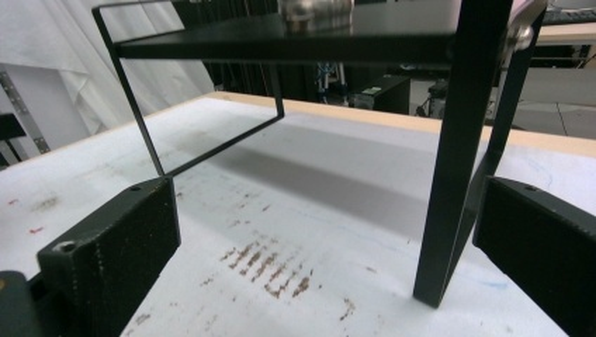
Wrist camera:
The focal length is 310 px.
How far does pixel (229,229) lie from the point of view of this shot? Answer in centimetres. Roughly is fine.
It's 26 centimetres away.

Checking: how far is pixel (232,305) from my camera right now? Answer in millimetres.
It's 196 millimetres away.

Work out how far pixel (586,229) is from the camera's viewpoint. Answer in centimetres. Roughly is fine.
About 6 centimetres from the camera.

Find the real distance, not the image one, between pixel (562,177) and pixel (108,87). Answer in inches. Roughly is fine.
Roughly 74 inches in a straight line.

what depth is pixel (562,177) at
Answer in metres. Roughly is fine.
The camera is 0.26 metres from pixel (562,177).

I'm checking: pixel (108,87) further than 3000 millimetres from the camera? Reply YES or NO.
NO

